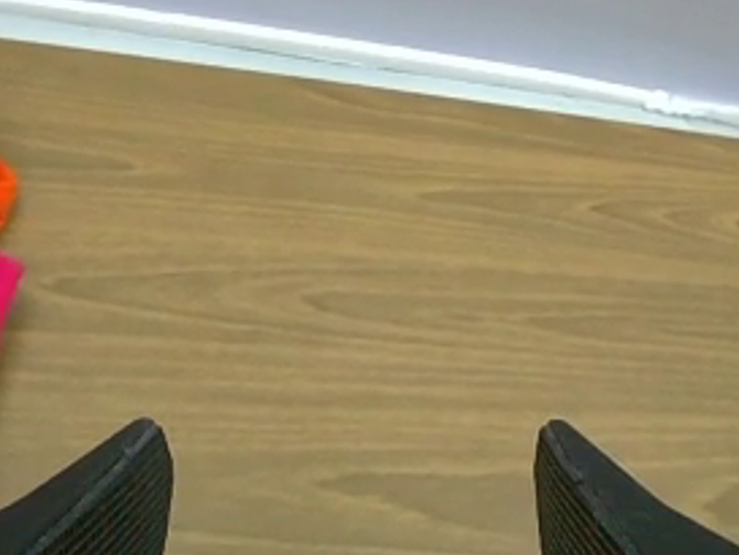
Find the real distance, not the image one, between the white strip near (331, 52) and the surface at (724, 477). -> That's roughly 31.1 centimetres.
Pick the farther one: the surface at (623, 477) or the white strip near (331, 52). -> The white strip near (331, 52), it's more distant.
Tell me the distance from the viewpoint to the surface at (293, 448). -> The depth is 47.8 centimetres.
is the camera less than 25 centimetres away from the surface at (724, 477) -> No.
